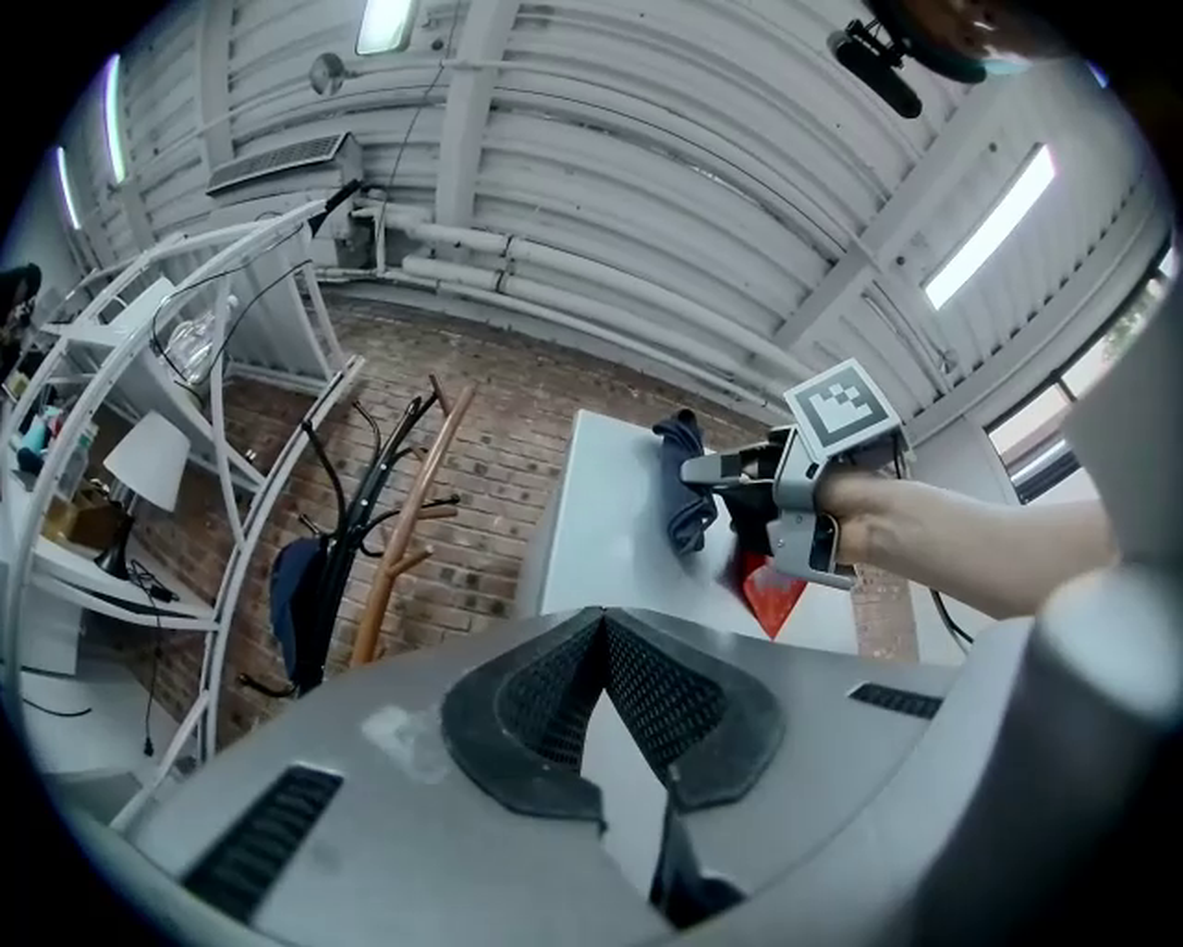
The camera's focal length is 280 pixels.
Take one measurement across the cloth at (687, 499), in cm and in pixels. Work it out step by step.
True span ~ 13.9 cm
Opposite edges: (674, 416), (696, 549)
Apparent span = sqrt((696 - 674)**2 + (549 - 416)**2) = 135 px
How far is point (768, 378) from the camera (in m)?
1.371
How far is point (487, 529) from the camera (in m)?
0.814
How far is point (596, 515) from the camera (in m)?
0.269
